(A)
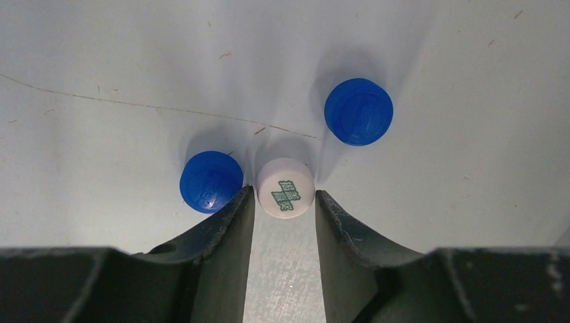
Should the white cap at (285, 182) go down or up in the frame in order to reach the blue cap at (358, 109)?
up

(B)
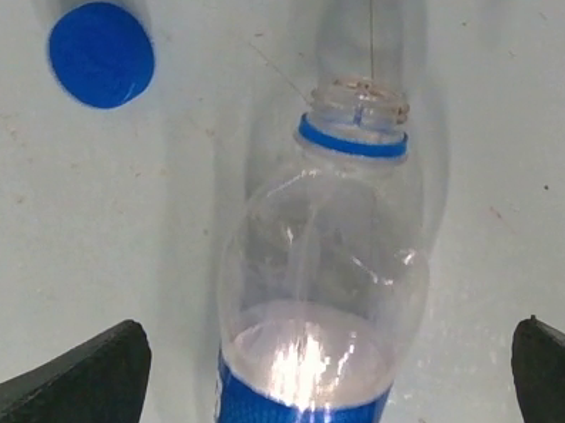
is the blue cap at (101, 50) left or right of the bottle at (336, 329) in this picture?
left

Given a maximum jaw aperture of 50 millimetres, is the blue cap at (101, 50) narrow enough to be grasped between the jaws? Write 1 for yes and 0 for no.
1

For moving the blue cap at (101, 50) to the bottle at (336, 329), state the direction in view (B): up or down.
down

